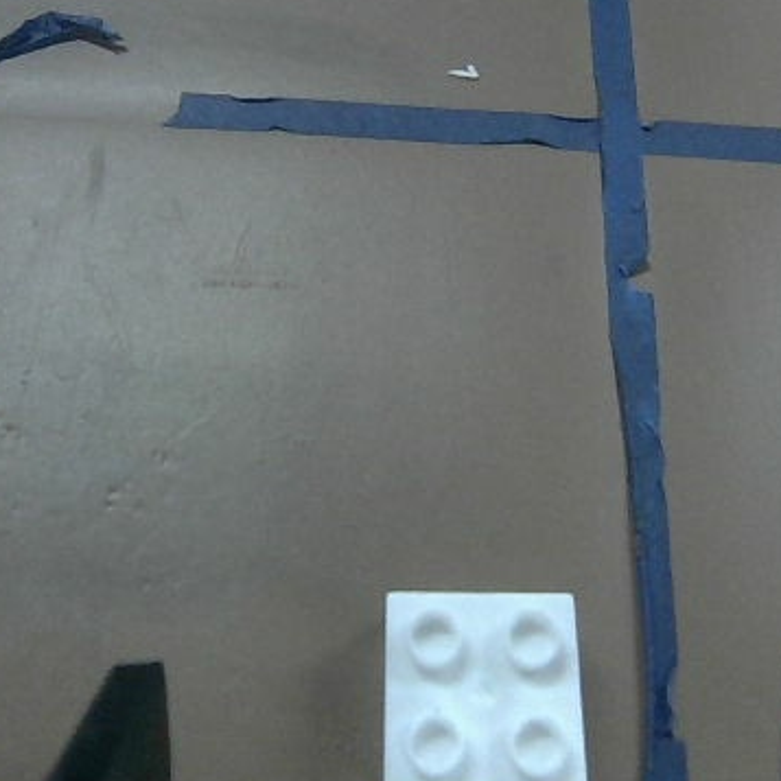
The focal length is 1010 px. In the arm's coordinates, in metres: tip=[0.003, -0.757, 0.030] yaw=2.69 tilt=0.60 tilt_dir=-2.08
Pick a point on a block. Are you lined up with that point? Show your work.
Block: at (486, 692)
Spot straight below the gripper: (471, 693)
Error right in the picture: about 0.002 m
Error up in the picture: about 0.000 m
Picture right, in the arm's axes = (cos(yaw), sin(yaw)) = (cos(2.69), sin(2.69)) = (-0.900, 0.436)
Picture up, in the arm's axes = (-sin(yaw), cos(yaw)) = (-0.436, -0.900)
Move = error right * picture right + error up * picture up = 0.002 * (-0.900, 0.436) + 0.000 * (-0.436, -0.900) = (-0.002, 0.001) m
New position = tip + move = (0.003, -0.757) + (-0.002, 0.001) = (0.001, -0.756) m
Length of the move = sqrt((-0.002)^2 + 0.001^2) = 0.002 m
Lined up (within 0.02 m)? 0.002 < 0.02, so yes
